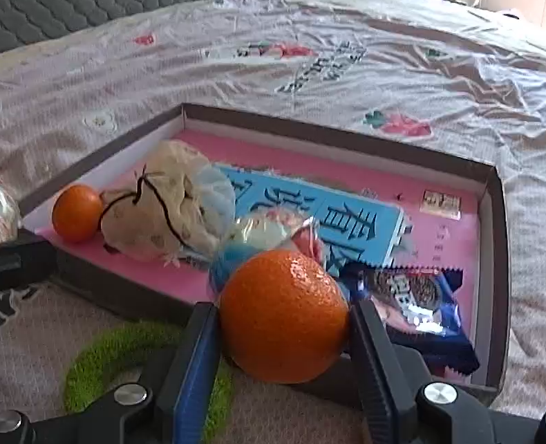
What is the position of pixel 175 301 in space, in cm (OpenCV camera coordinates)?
(-4.5, 3.7, 18.9)

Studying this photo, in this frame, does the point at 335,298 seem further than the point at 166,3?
No

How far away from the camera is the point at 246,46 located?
616 mm

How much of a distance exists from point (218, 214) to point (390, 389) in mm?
197

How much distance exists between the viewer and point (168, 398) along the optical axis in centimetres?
7.6

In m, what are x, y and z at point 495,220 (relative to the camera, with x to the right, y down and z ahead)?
(0.155, 0.000, 0.267)

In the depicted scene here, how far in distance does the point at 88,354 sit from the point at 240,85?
0.405m

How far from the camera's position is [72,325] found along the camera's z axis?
0.210 m

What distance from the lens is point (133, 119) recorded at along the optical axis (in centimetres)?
42.1

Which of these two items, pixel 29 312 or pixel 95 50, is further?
pixel 95 50

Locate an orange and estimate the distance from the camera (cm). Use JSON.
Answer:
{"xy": [284, 315], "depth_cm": 10.6}

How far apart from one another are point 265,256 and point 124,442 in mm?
66

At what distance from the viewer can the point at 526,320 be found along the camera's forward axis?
219 mm

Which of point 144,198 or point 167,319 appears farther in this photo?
point 144,198

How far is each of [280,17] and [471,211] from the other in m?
0.681

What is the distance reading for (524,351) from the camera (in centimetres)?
20.2

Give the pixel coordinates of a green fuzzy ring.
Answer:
(95, 363)

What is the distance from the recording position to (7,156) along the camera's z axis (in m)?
0.353

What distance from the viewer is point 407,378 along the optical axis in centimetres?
8.1
